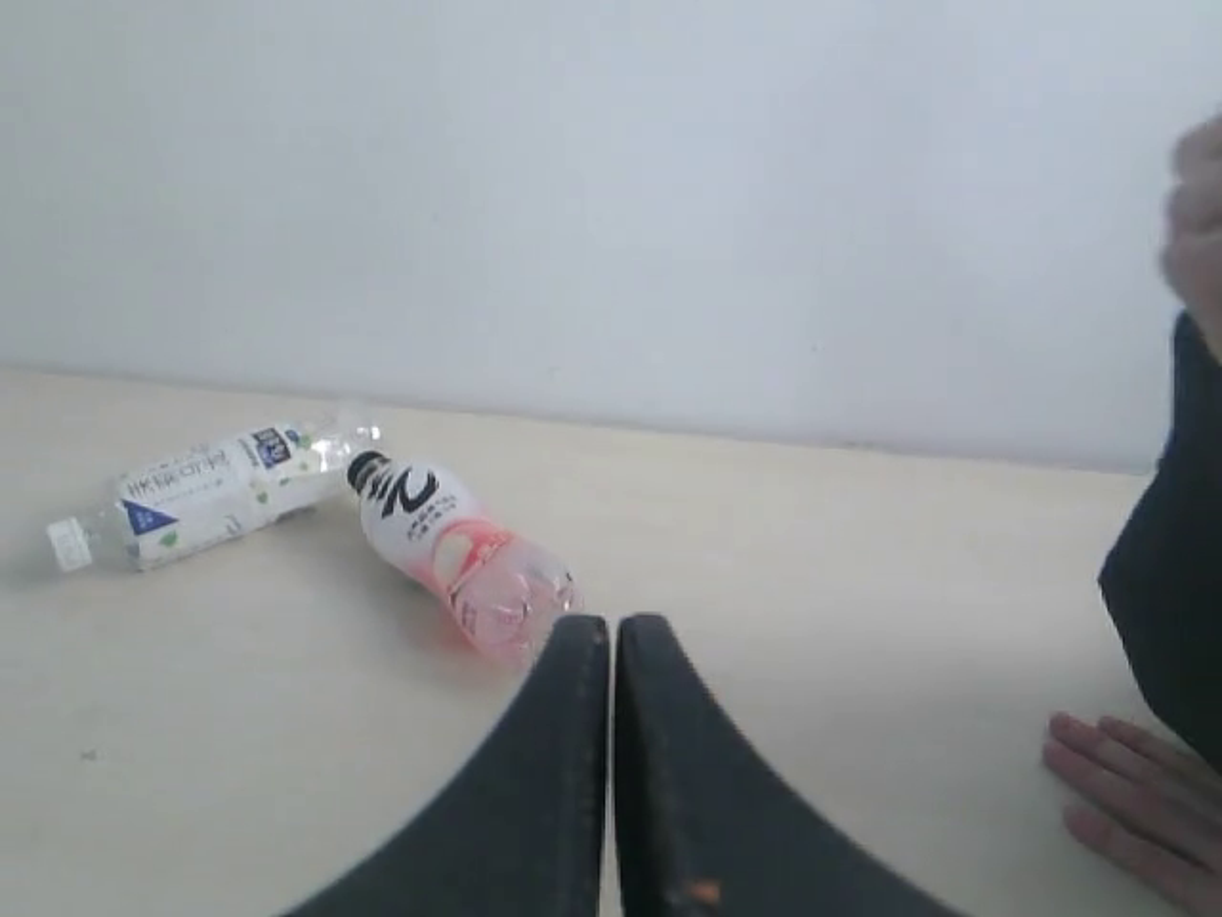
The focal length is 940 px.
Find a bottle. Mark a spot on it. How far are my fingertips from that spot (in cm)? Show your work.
Where the fingertips would meet: at (619, 686), depth ≈ 12.0 cm
Bottle: at (193, 501), depth ≈ 59.7 cm
Ahead = object depth - fingertip depth = 59.7 - 12.0 = 47.7 cm
Right of the fingertips ≈ -26.2 cm
Down from the fingertips ≈ 1.6 cm
Distance = √(ahead² + right² + down²) = √(47.7² + (-26.2)² + 1.6²) = 54.4 cm
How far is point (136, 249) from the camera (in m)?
0.764
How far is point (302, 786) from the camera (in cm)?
47.1
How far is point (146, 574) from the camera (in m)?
0.603
